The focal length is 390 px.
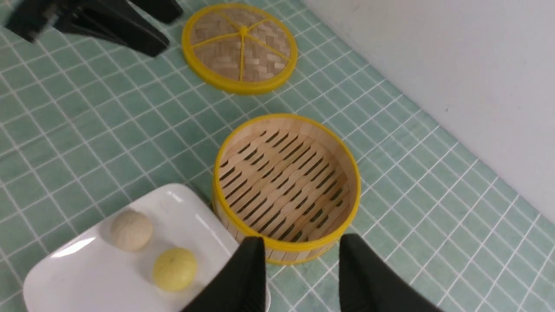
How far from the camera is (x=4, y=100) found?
0.624 metres

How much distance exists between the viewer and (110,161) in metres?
0.606

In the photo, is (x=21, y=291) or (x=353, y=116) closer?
(x=21, y=291)

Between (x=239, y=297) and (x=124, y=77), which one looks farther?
(x=124, y=77)

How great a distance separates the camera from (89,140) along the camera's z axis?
0.617 meters

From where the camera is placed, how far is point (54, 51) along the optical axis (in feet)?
2.279

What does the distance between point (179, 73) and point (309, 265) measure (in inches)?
16.51

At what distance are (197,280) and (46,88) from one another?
412mm

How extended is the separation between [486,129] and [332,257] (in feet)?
1.259

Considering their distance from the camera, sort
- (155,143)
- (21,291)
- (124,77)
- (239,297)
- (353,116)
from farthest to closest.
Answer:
(353,116) > (124,77) > (155,143) > (21,291) > (239,297)

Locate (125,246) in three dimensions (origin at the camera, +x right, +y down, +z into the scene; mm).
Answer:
(-210, 110, 520)

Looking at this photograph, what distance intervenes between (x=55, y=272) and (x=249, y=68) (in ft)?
1.489

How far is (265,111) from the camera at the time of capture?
721mm

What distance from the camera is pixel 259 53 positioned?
2.471 feet

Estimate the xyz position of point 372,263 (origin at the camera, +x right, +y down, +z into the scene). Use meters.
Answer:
(0.021, 0.025, 0.096)

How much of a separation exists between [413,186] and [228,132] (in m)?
0.340

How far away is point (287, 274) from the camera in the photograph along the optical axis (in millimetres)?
568

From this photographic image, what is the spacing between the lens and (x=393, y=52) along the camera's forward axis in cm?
79.3

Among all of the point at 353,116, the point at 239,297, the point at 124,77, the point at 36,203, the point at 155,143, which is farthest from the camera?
the point at 353,116

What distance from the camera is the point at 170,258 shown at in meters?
0.504

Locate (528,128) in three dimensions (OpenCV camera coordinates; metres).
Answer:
(0.410, -0.059, 0.669)

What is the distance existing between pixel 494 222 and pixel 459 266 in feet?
0.407

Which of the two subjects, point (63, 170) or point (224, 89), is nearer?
point (63, 170)
